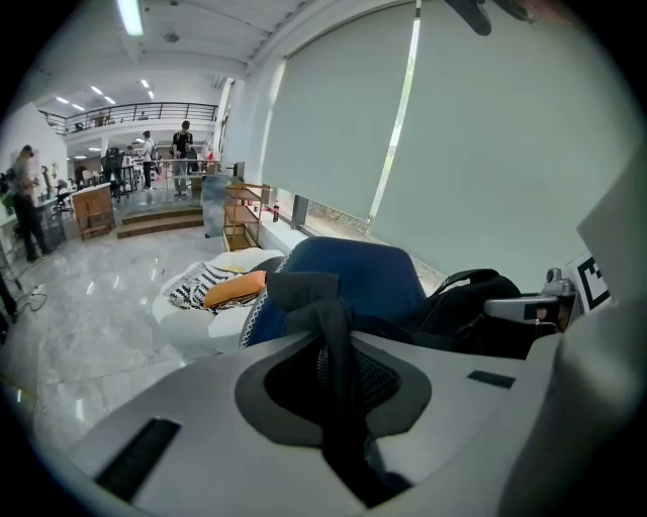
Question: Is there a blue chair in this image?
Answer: yes

